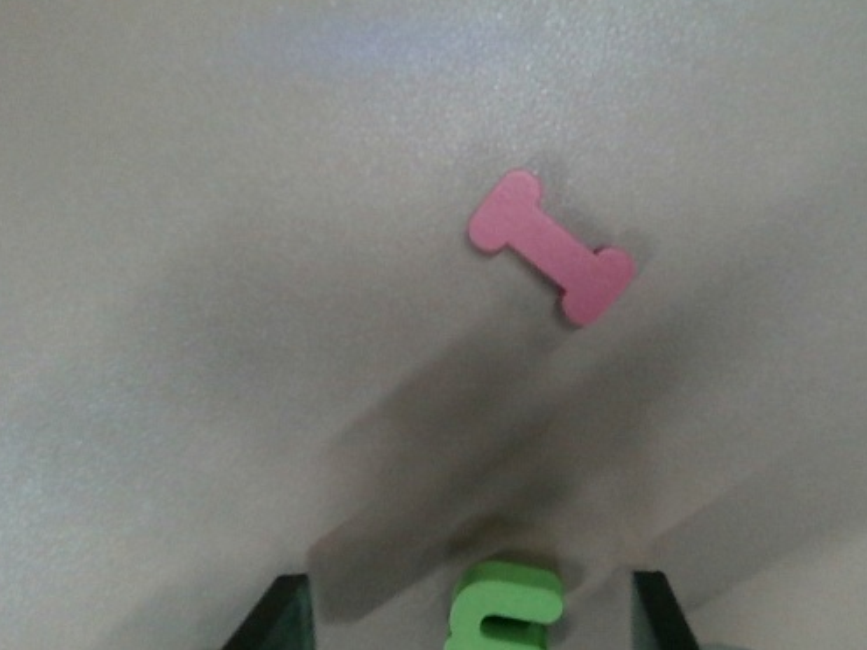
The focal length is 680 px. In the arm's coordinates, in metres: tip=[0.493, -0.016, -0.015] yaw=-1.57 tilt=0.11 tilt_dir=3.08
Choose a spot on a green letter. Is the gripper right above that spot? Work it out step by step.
Green letter: at (505, 621)
Spot straight below the gripper: (472, 594)
Error right in the picture ~ 0.008 m
Error up in the picture ~ -0.003 m
Picture right, in the arm's axes = (cos(yaw), sin(yaw)) = (cos(-1.57), sin(-1.57)) = (0.001, -1.000)
Picture up, in the arm's axes = (-sin(yaw), cos(yaw)) = (1.000, 0.001)
Move = error right * picture right + error up * picture up = 0.008 * (0.001, -1.000) + (-0.003) * (1.000, 0.001) = (-0.003, -0.008) m
Target = tip + move = (0.493, -0.016) + (-0.003, -0.008) = (0.490, -0.024) m
Length of the move = sqrt((-0.003)**2 + (-0.008)**2) = 0.009 m
Lined up (within 0.02 m)? 0.009 < 0.02, so yes
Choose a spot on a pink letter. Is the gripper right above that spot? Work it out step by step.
Pink letter: at (549, 247)
Spot straight below the gripper: (472, 594)
Error right in the picture ~ 0.017 m
Error up in the picture ~ 0.084 m
Picture right, in the arm's axes = (cos(yaw), sin(yaw)) = (cos(-1.57), sin(-1.57)) = (0.001, -1.000)
Picture up, in the arm's axes = (-sin(yaw), cos(yaw)) = (1.000, 0.001)
Move = error right * picture right + error up * picture up = 0.017 * (0.001, -1.000) + 0.084 * (1.000, 0.001) = (0.084, -0.017) m
Target = tip + move = (0.493, -0.016) + (0.084, -0.017) = (0.577, -0.033) m
Length of the move = sqrt(0.084**2 + (-0.017)**2) = 0.086 m
Lined up (within 0.02 m)? 0.086 >= 0.02, so no
